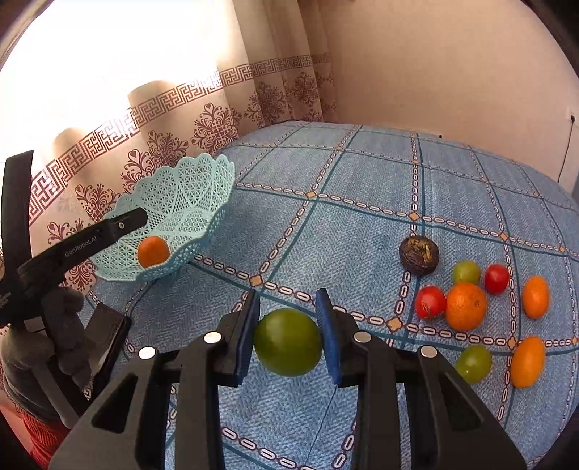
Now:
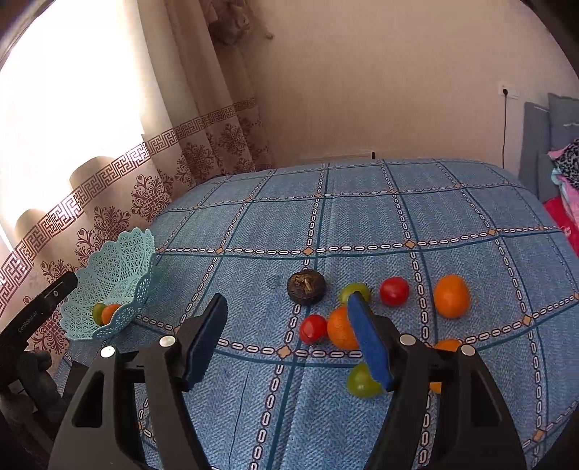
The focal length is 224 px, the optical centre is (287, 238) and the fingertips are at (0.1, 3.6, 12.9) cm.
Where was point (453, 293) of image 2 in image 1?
[540, 295]
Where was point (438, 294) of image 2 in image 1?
[527, 292]
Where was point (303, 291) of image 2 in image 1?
[422, 258]
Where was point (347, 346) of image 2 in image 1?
[461, 327]
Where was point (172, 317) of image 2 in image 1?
[248, 263]
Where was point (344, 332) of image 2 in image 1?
[466, 311]
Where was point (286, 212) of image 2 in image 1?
[384, 170]
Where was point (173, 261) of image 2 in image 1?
[248, 197]
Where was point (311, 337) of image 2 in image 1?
[428, 312]
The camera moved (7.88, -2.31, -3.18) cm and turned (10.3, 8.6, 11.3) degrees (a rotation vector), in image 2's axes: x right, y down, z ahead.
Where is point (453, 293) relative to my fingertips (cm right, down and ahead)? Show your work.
In image 1: (540, 295)
Lens distortion: too large to triangulate
Estimated depth: about 15.1 cm
Right of the camera: about 14.5 cm
Down from the camera: about 4.8 cm
From the fingertips = (right, down, depth) - fingertips = (14.5, 4.8, 15.1) - (0.1, 3.6, 12.9) = (14.4, 1.2, 2.2) cm
Would closing now pinch that exact spot? no
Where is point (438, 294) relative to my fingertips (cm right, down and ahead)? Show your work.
In image 1: (527, 292)
Lens distortion: too large to triangulate
Estimated depth: about 16.5 cm
Right of the camera: about 13.8 cm
Down from the camera: about 5.1 cm
From the fingertips = (right, down, depth) - fingertips = (13.8, 5.1, 16.5) - (0.1, 3.6, 12.9) = (13.7, 1.5, 3.6) cm
Would closing now pinch that exact spot? no
